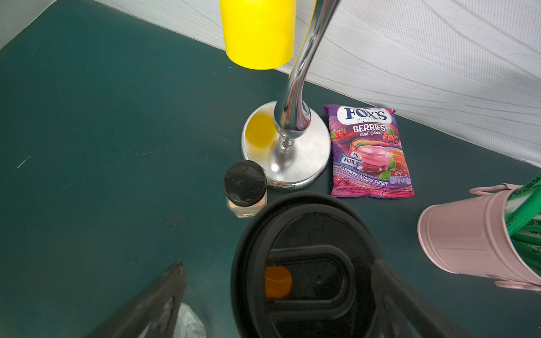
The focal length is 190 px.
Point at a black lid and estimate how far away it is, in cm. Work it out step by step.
Location: (245, 178)
Edges: (241, 161), (249, 205)
Size in pixels = sqrt((249 - 241)^2 + (205 - 161)^2) = 45 px
Real size ≈ 4.3 cm
Depth = focal length * real size / size in pixels = 190 * 4.3 / 45 = 18.2 cm
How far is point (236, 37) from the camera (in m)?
0.201
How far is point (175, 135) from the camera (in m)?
0.314
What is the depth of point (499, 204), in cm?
20.3
